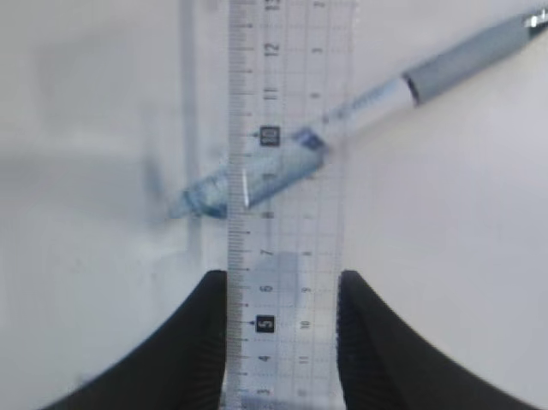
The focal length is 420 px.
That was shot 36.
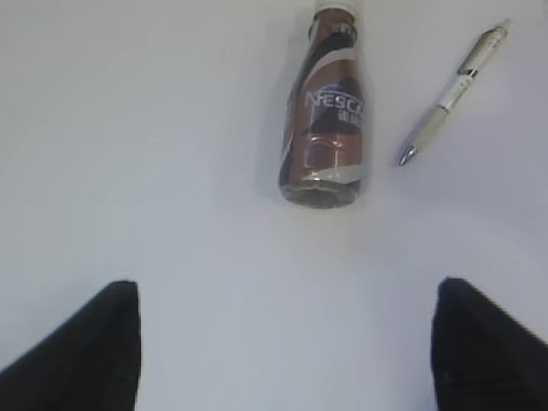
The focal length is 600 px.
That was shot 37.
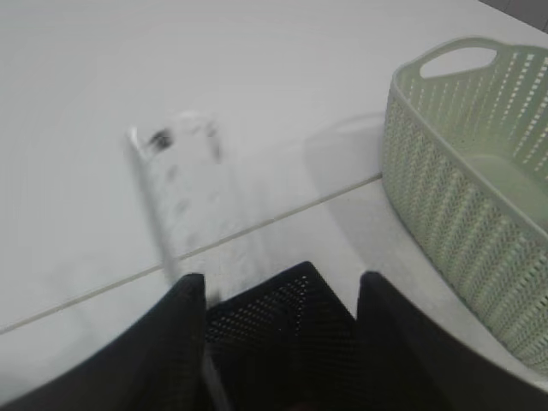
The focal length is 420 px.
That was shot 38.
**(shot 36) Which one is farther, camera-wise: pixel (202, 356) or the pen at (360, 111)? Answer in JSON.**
{"result": "pen at (360, 111)"}

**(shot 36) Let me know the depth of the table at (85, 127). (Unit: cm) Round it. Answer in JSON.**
{"result_cm": 15}

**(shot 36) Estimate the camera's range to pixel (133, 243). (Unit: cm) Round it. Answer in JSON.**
{"result_cm": 16}

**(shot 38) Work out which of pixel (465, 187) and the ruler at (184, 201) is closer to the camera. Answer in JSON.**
{"result": "pixel (465, 187)"}

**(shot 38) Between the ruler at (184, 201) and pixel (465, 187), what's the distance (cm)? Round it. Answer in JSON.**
{"result_cm": 19}

